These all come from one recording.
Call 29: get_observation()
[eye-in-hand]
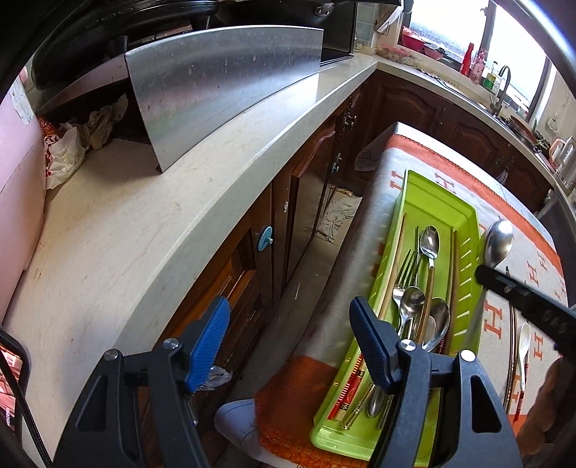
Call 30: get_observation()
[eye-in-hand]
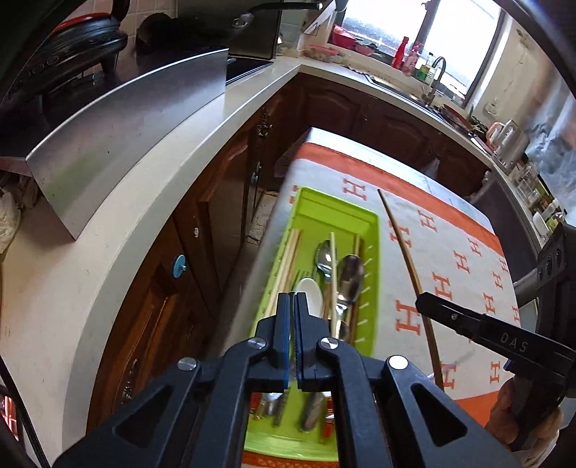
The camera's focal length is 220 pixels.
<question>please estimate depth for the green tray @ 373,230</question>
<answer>28.3 cm</answer>
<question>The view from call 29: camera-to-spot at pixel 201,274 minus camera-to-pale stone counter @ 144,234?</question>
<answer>7.6 cm</answer>
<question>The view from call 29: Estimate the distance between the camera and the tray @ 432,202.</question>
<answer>24.7 cm</answer>
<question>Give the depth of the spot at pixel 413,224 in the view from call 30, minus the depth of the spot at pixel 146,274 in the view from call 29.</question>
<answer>28.0 cm</answer>
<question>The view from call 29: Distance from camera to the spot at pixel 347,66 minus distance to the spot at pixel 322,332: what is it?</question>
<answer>20.7 cm</answer>
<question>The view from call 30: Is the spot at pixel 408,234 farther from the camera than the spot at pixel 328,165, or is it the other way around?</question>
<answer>the spot at pixel 328,165</answer>
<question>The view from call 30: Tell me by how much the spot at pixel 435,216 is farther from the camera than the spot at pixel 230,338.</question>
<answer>20.4 cm</answer>
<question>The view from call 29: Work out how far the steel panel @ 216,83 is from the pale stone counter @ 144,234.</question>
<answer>12.6 cm</answer>
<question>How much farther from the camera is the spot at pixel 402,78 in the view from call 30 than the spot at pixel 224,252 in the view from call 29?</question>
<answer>75.0 cm</answer>
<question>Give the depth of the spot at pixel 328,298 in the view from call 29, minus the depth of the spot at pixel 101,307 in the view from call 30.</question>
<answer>9.0 cm</answer>
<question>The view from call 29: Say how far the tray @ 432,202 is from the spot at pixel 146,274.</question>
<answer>31.4 cm</answer>
